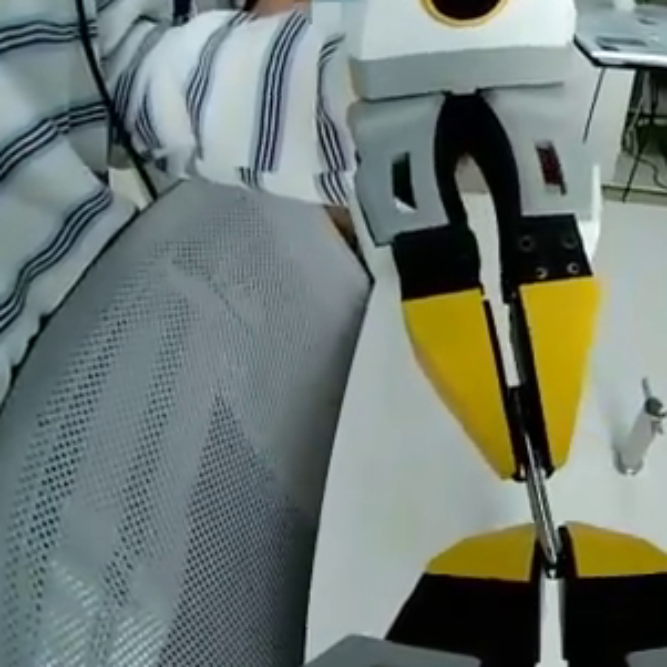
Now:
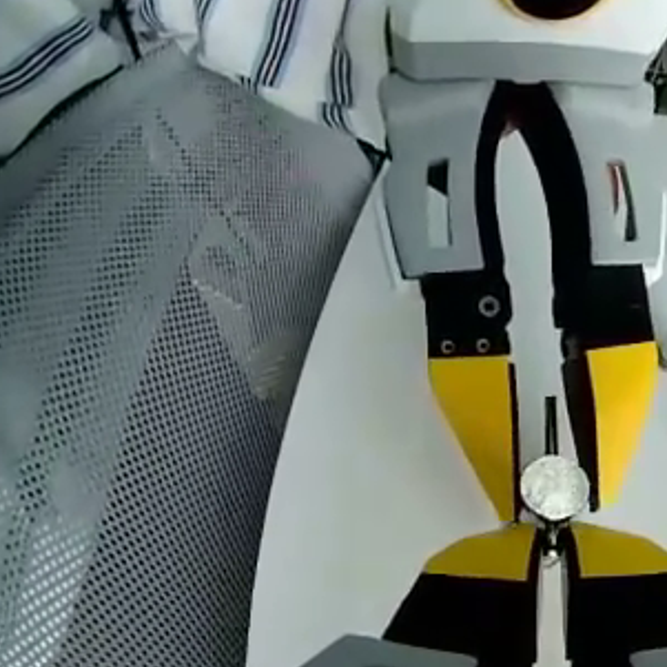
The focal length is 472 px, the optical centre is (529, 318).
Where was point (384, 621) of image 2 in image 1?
out of view
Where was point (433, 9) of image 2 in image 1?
moved
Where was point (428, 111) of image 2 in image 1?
moved
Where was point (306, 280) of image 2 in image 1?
[322, 392]
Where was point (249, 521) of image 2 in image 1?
[291, 597]
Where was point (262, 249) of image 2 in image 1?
[283, 370]
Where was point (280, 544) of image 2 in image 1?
[327, 619]
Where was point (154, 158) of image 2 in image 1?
[182, 298]
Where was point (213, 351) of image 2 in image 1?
[252, 463]
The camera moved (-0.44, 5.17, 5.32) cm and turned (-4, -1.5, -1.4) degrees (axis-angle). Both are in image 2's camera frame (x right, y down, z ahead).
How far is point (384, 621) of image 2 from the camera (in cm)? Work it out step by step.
Match in image 1: out of view, so can't triangulate
Depth ≈ 14.1 cm
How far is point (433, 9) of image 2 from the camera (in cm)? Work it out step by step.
Match in image 1: it moved, so can't triangulate
Depth ≈ 9.2 cm
